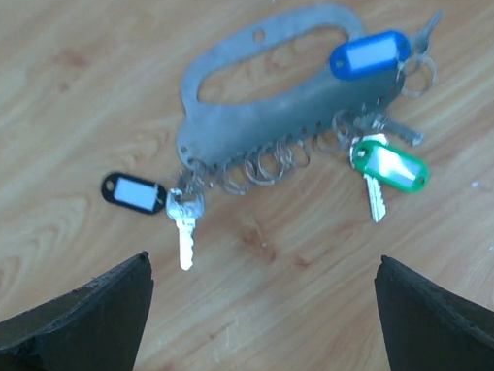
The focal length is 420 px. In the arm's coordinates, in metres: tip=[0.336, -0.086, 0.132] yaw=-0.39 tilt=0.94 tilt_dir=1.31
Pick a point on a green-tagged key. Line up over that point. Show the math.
Green-tagged key: at (381, 161)
Going straight down, the gripper lands at: (296, 250)
Offset right in the picture ≈ 0.052 m
Offset up in the picture ≈ 0.055 m
Picture right, in the arm's axes = (cos(yaw), sin(yaw)) = (cos(-0.39), sin(-0.39)) = (0.925, -0.380)
Picture up, in the arm's axes = (-sin(yaw), cos(yaw)) = (0.380, 0.925)
Move = offset right · picture right + offset up · picture up = 0.052 · (0.925, -0.380) + 0.055 · (0.380, 0.925) = (0.069, 0.031) m
Target = tip + move = (0.336, -0.086) + (0.069, 0.031) = (0.405, -0.055) m
Length of the move = √(0.069² + 0.031²) = 0.076 m
Lined up before the move (within 0.02 m)? 0.076 ≥ 0.02, so no
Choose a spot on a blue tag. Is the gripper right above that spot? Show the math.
Blue tag: at (370, 54)
Going straight down, the gripper lands at: (296, 250)
Offset right in the picture ≈ 0.045 m
Offset up in the picture ≈ 0.119 m
Picture right, in the arm's axes = (cos(yaw), sin(yaw)) = (cos(-0.39), sin(-0.39)) = (0.925, -0.380)
Picture up, in the arm's axes = (-sin(yaw), cos(yaw)) = (0.380, 0.925)
Move = offset right · picture right + offset up · picture up = 0.045 · (0.925, -0.380) + 0.119 · (0.380, 0.925) = (0.087, 0.093) m
Target = tip + move = (0.336, -0.086) + (0.087, 0.093) = (0.423, 0.007) m
Length of the move = √(0.087² + 0.093²) = 0.127 m
Lined up (within 0.02 m)? 0.127 ≥ 0.02, so no
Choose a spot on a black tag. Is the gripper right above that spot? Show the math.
Black tag: at (130, 191)
Going straight down, the gripper lands at: (296, 250)
Offset right in the picture ≈ -0.110 m
Offset up in the picture ≈ 0.037 m
Picture right, in the arm's axes = (cos(yaw), sin(yaw)) = (cos(-0.39), sin(-0.39)) = (0.925, -0.380)
Picture up, in the arm's axes = (-sin(yaw), cos(yaw)) = (0.380, 0.925)
Move = offset right · picture right + offset up · picture up = -0.110 · (0.925, -0.380) + 0.037 · (0.380, 0.925) = (-0.088, 0.076) m
Target = tip + move = (0.336, -0.086) + (-0.088, 0.076) = (0.248, -0.010) m
Length of the move = √((-0.088)² + 0.076²) = 0.116 m
Lined up (within 0.02 m)? 0.116 ≥ 0.02, so no
